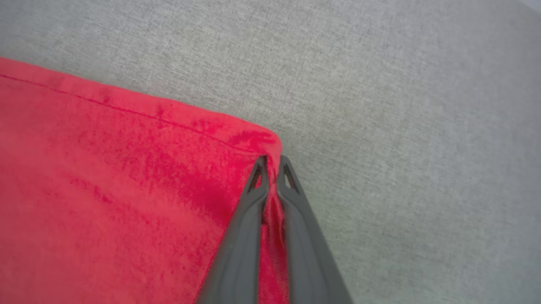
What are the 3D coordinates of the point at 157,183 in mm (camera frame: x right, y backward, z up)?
(-62, -115, -19)

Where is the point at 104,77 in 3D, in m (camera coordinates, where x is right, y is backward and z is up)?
(-0.098, -0.120, 0.042)

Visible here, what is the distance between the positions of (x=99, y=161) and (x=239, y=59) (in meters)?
0.10

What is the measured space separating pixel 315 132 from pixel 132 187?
111mm

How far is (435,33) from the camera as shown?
152 mm

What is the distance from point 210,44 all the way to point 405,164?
0.484 ft

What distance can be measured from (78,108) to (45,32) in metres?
0.06

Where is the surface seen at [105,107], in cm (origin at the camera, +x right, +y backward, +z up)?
(-9.4, -11.6, 2.4)

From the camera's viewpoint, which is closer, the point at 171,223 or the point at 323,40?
the point at 171,223

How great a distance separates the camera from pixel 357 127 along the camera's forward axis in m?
0.13

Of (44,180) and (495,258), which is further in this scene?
(495,258)

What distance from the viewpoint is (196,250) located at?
11.3cm

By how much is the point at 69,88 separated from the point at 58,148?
0.04 m

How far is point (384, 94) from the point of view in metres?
0.14

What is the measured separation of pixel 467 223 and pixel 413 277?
5.4 cm

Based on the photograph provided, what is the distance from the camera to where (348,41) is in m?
0.14

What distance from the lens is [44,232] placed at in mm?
107

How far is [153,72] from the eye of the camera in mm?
123

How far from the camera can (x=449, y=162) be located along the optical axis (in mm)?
138

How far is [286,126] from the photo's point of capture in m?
0.13
